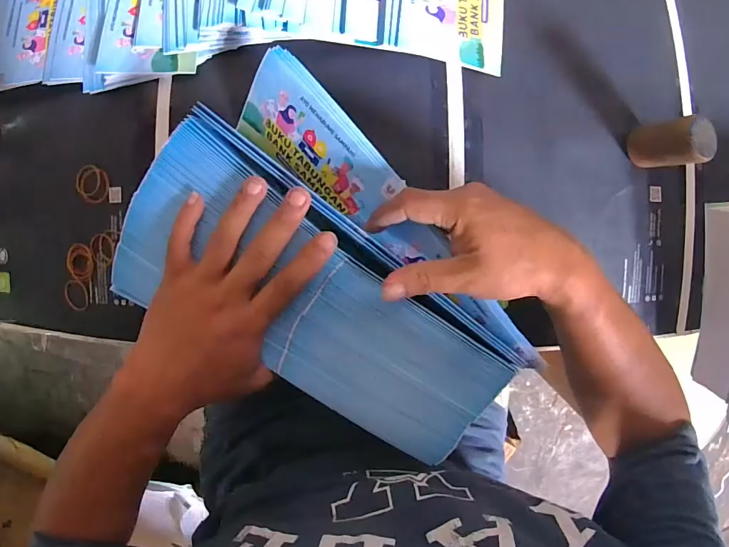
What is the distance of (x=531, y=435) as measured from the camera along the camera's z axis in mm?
1276

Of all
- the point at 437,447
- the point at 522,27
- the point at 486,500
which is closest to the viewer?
the point at 486,500

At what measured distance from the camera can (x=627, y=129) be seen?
1.251 ft

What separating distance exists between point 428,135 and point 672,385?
311 mm

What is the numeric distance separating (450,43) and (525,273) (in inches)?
8.80

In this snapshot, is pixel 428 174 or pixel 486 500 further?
pixel 428 174

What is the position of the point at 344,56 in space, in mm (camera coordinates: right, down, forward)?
(-17, -201, 373)

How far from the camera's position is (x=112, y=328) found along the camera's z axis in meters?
0.42

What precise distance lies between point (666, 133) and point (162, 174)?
425 millimetres

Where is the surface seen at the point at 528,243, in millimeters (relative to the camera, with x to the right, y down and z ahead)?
(105, -18, 269)

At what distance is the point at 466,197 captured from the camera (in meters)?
0.28

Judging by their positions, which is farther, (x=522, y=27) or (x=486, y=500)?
(x=522, y=27)

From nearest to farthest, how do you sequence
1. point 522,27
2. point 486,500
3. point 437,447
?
1. point 486,500
2. point 437,447
3. point 522,27

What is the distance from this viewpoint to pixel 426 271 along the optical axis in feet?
0.93

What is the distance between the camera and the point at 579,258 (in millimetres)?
274

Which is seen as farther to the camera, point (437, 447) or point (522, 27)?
point (522, 27)

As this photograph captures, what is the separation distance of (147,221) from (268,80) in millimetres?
145

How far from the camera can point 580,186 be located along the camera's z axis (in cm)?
39.1

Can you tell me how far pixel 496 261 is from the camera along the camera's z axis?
0.27 metres

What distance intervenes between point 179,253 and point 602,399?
1.104 ft

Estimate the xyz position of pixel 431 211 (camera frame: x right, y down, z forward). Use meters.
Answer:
(0.044, -0.040, 0.285)

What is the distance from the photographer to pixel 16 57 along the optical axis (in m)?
0.33

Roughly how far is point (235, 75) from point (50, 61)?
0.728 feet
